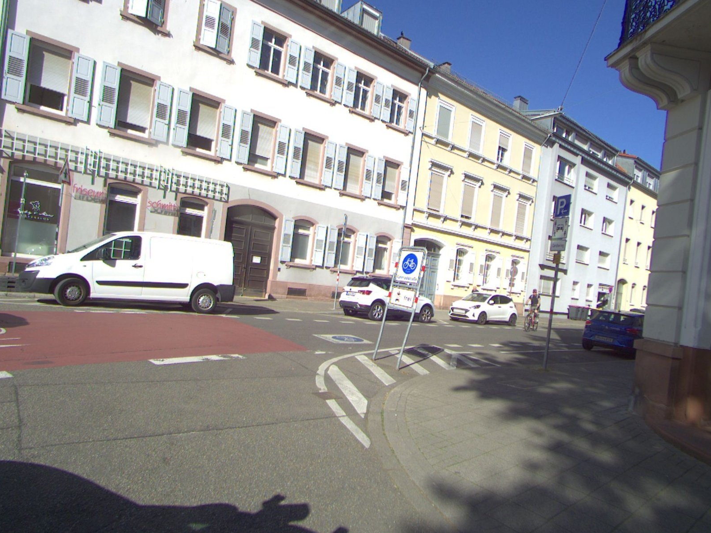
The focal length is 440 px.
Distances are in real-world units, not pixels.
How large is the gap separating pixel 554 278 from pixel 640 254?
594 inches

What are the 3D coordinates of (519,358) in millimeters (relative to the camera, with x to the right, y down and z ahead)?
(4152, 2246, 11082)

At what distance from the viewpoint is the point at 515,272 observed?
81.5 ft

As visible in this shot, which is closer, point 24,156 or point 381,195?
point 24,156

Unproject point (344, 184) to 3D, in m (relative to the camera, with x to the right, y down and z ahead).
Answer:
(-0.52, -3.73, 20.75)

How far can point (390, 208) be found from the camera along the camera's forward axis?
2234 centimetres

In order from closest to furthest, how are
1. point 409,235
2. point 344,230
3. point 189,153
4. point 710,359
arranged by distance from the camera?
point 710,359 → point 189,153 → point 344,230 → point 409,235

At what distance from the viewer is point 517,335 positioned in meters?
16.7

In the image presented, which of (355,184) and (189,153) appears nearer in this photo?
(189,153)

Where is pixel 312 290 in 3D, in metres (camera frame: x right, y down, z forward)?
(-1.96, 1.03, 19.76)

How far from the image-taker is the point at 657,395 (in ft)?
16.7

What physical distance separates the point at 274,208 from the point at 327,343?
33.3 feet

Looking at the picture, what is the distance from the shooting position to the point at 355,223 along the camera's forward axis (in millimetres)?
21087

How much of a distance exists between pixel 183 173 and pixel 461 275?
16843 millimetres

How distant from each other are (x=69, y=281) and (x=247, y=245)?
338 inches

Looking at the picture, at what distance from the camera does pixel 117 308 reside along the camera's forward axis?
10.7m

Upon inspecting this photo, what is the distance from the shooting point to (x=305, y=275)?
1956cm

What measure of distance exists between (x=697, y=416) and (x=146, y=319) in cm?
946

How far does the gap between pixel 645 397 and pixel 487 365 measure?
14.2 ft

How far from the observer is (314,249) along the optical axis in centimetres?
1972

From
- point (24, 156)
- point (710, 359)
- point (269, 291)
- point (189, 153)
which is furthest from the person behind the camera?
point (269, 291)

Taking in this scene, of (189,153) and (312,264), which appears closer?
(189,153)

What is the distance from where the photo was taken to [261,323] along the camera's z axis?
11.4 meters
